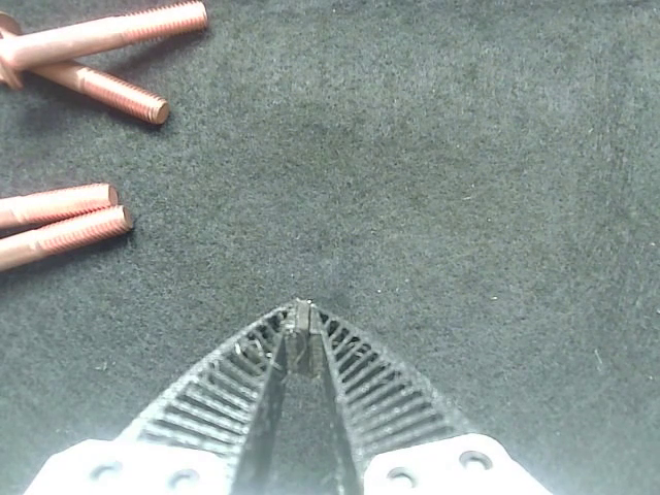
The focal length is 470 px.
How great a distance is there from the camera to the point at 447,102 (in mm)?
161

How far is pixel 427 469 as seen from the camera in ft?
0.247

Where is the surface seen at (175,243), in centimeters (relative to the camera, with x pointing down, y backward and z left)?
(0.1, -16.0, 5.1)

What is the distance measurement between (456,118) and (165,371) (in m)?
0.128

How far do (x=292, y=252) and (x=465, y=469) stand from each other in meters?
0.093

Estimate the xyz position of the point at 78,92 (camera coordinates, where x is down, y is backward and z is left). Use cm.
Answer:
(-5.3, -16.9, 8.9)

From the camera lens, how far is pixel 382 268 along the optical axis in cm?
15.2

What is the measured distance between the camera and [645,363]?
0.456ft

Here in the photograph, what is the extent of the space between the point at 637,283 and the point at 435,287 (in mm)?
61

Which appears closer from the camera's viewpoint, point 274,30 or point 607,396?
point 607,396

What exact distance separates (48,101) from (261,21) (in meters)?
0.084

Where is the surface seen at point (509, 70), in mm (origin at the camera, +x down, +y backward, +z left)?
(-58, -161, -63)

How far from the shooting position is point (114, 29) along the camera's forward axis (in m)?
0.162

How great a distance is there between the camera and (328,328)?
116 mm

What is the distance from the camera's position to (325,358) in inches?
4.31

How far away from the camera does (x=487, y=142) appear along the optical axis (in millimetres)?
157

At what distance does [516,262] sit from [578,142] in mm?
45

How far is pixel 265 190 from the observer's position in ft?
0.529

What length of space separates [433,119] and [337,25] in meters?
0.050

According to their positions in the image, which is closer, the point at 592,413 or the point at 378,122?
the point at 592,413
